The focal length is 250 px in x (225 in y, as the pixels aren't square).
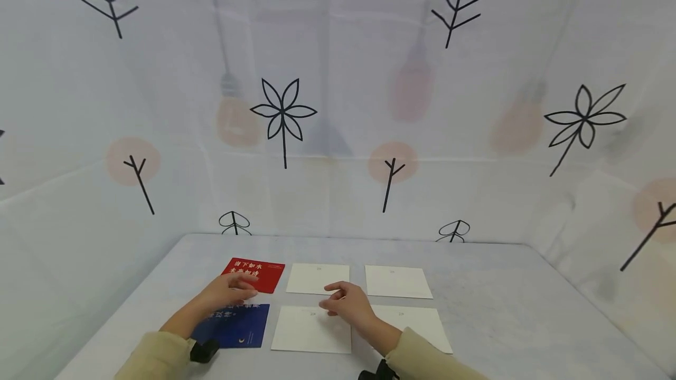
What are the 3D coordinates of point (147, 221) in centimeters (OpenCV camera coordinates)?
(-44.7, 8.6, 61.0)

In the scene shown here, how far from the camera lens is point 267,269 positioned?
0.61 metres

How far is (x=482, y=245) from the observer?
712 millimetres

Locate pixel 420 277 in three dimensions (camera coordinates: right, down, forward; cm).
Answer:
(21.8, 23.2, 59.4)

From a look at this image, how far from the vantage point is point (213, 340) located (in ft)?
1.35

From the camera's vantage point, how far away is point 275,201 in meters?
0.66

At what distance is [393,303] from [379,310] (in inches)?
1.51

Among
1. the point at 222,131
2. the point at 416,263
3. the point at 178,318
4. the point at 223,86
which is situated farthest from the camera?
the point at 416,263

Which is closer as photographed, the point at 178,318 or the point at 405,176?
the point at 178,318

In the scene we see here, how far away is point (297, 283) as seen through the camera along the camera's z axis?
565 mm

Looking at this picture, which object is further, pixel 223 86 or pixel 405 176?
pixel 405 176

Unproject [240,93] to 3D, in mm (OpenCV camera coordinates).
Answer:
(-188, -225, 522)

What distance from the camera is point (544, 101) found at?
1.630 feet

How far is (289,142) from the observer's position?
0.57m

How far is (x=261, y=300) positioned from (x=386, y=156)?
0.45 metres

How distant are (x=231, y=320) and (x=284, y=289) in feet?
0.39

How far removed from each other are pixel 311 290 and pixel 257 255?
0.19 meters

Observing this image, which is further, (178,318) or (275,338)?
(275,338)

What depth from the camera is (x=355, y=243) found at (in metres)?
0.71

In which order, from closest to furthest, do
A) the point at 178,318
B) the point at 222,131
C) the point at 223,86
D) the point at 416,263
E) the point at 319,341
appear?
the point at 178,318, the point at 319,341, the point at 223,86, the point at 222,131, the point at 416,263

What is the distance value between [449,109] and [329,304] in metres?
0.49

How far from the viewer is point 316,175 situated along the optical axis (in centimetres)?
61.6

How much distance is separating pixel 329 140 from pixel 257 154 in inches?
7.04
